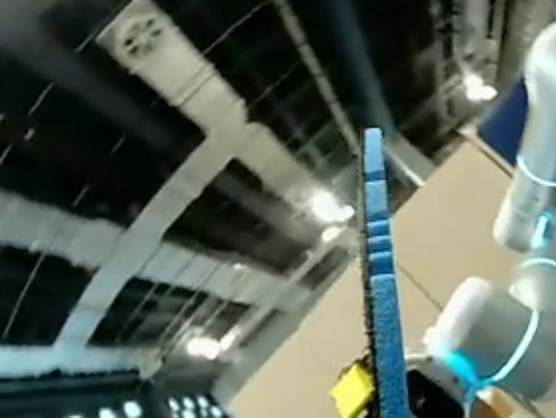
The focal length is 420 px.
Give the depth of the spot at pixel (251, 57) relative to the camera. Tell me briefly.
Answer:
In camera coordinates, the spot at pixel (251, 57) has a depth of 5395 mm.
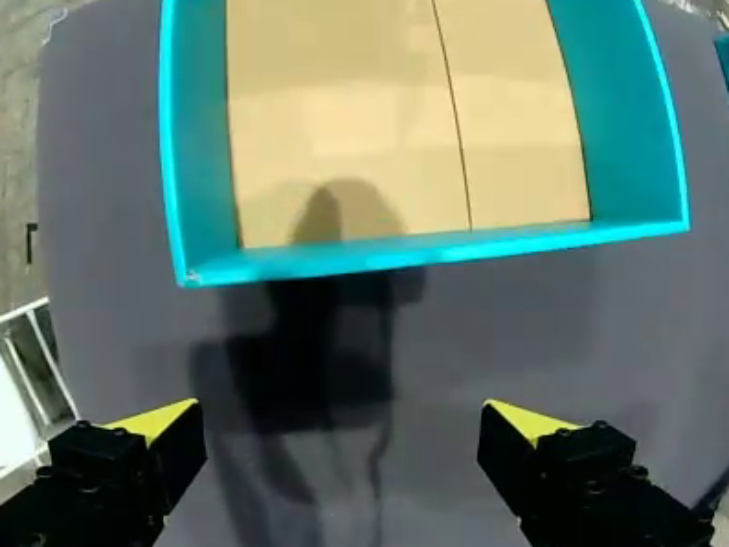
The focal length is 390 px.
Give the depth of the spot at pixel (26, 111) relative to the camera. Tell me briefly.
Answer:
In camera coordinates, the spot at pixel (26, 111) has a depth of 923 mm.
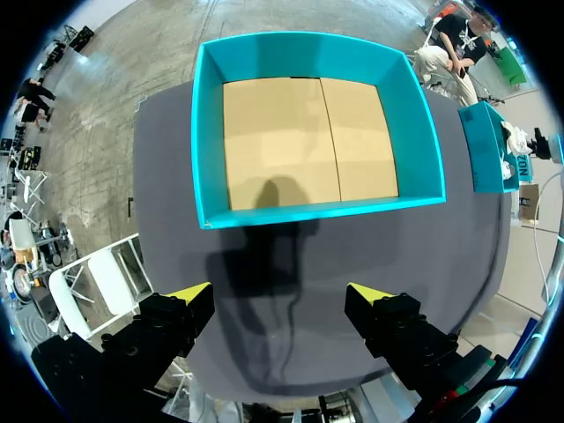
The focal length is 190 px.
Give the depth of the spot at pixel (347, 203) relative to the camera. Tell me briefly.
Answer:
In camera coordinates, the spot at pixel (347, 203) has a depth of 280 mm.
